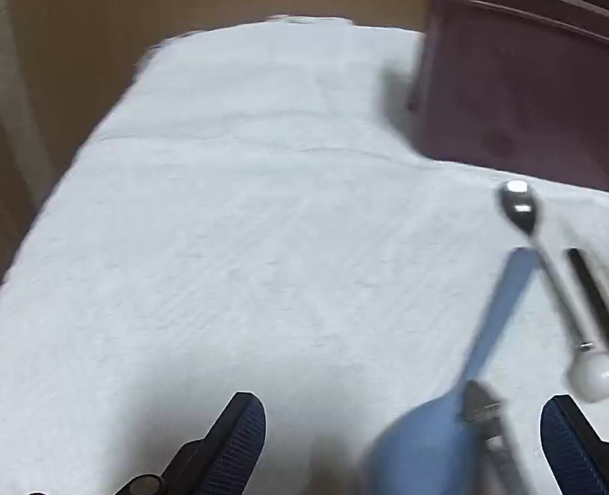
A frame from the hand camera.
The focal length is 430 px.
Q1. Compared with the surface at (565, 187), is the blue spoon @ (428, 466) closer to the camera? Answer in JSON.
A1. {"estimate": true}

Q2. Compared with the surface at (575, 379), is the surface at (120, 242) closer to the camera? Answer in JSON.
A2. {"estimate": false}

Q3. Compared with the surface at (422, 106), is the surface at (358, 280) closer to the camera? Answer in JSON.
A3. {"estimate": true}

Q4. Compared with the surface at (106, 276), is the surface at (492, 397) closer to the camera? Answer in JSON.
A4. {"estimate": true}

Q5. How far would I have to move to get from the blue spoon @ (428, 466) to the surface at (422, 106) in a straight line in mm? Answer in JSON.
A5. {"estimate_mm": 185}

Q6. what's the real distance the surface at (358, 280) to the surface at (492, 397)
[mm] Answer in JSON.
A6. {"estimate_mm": 72}

